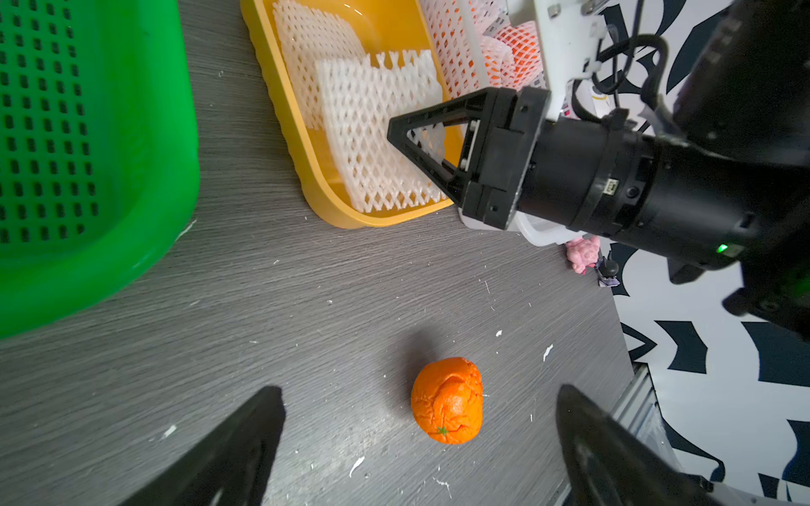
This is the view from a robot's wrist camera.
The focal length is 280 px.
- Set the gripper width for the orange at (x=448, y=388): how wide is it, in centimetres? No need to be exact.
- 6 cm.
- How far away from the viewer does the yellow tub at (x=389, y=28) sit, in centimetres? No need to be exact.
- 30 cm.
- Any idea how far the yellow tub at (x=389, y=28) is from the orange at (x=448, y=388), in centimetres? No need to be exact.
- 33 cm.
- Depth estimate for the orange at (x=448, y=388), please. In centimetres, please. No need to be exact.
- 23 cm.
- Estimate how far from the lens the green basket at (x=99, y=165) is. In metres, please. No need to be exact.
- 0.17 m.
